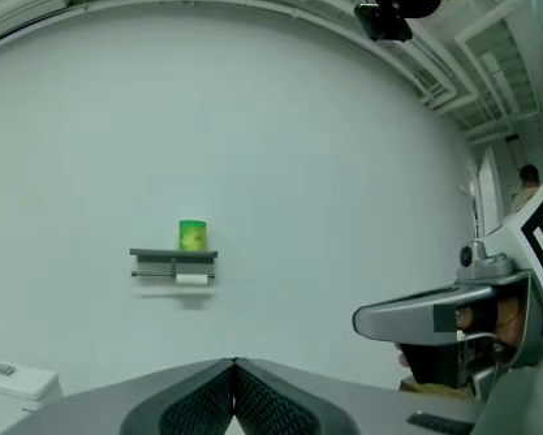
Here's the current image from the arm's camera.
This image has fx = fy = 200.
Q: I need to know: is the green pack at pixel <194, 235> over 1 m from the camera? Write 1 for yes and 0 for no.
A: 0
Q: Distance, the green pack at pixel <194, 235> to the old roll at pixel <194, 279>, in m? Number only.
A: 0.146
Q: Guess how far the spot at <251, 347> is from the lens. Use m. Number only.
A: 0.681
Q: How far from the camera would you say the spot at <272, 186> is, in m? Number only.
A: 0.837
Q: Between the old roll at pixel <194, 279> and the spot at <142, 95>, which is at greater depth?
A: spot at <142, 95>
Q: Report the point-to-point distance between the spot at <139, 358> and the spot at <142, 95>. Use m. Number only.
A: 1.084
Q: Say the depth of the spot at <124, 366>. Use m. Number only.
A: 0.469
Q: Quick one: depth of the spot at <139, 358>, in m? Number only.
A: 0.503
